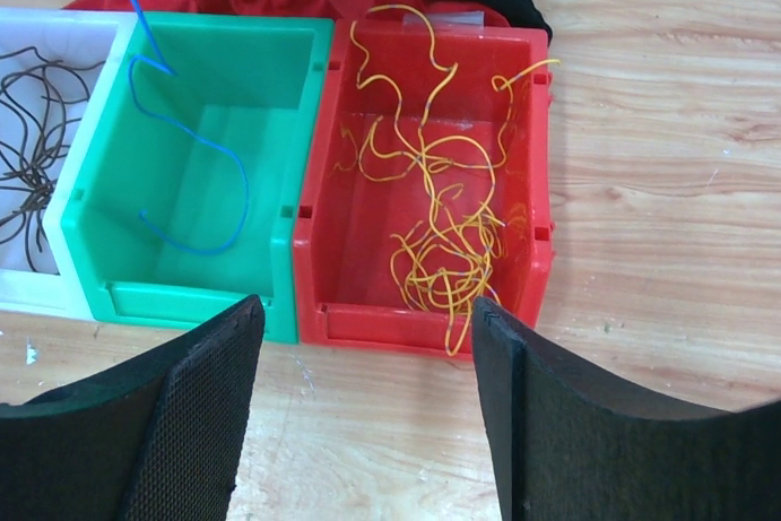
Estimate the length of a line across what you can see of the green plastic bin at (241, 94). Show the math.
Physical span ≈ 18.2 cm
Edge pixels: (174, 326), (209, 15)
Span in pixels = √((209 − 174)² + (326 − 15)²) = 313 px
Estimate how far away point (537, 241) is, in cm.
22.5
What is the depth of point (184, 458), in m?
0.090
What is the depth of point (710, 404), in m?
0.267
